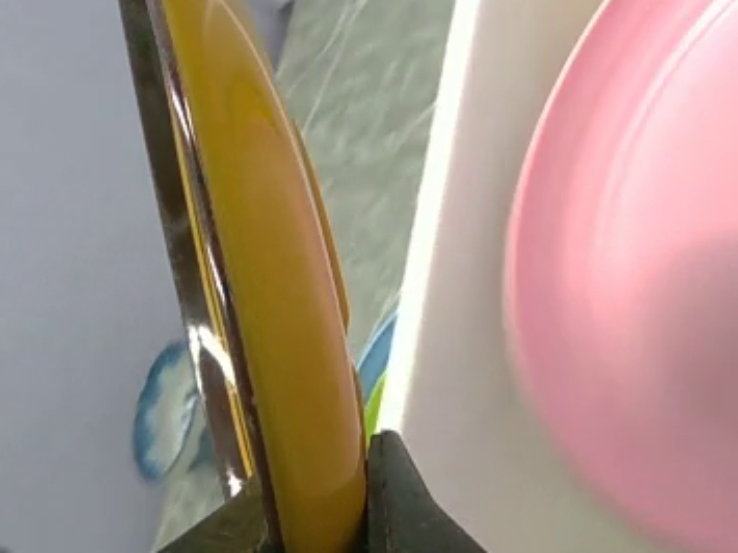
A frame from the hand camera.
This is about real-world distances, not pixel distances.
Measured point to point, the spot at (400, 30) and the spot at (418, 238) are sixteen inches apart.
The distance from the camera to the spot at (154, 262) comes out to thirty-one inches.
The photo places the spot at (418, 238) at a depth of eleven inches.
The spot at (576, 156) sits ten inches from the camera.
Relative to the camera, the spot at (400, 30) sits at a depth of twenty-six inches.
The distance from the camera to the spot at (429, 215) is eleven inches.
